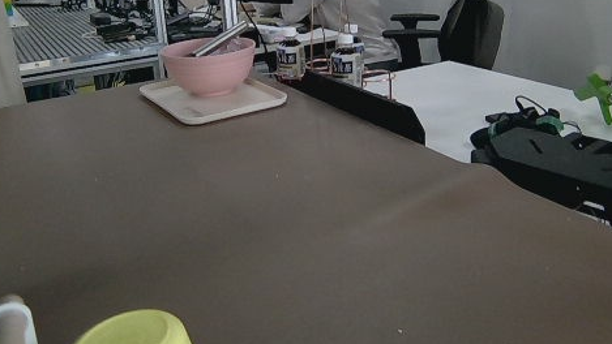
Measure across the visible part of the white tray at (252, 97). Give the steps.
Physical size ~ 25.6 cm
Edge pixels: (156, 103), (285, 99)
Size in the image = sqrt((285 - 156)**2 + (103 - 99)**2) = 129 px
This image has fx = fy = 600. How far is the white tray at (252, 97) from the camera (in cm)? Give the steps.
Distance = focal length * physical size / size in the image = 600 * 25.6 / 129 = 119.1 cm
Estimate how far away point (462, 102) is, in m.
1.431
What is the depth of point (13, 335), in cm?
27.6
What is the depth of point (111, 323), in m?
0.298
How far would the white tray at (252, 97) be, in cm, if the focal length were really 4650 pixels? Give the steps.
Distance = focal length * physical size / size in the image = 4650 * 25.6 / 129 = 922.8 cm
